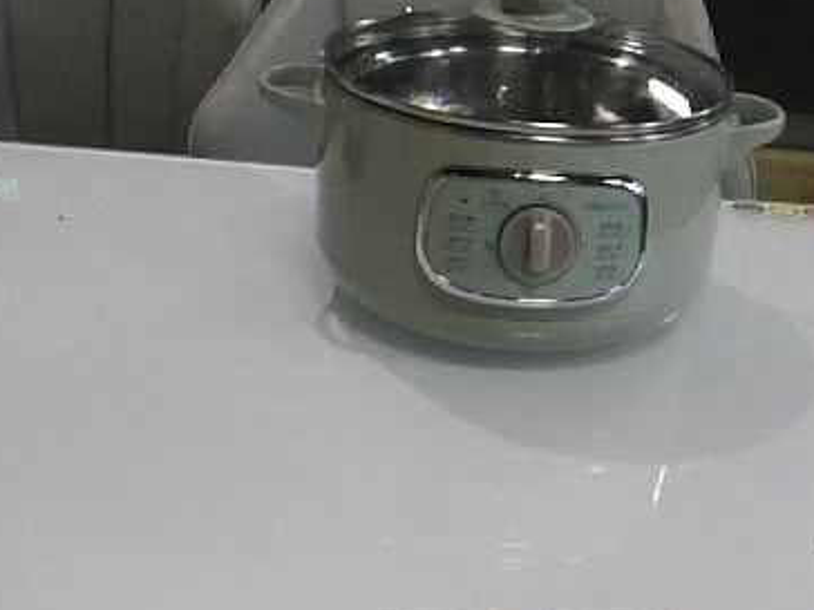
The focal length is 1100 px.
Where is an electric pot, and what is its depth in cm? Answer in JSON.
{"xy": [528, 150], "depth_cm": 55.2}
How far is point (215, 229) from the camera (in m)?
0.76
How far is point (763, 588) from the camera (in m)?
0.48
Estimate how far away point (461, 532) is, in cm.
49.7
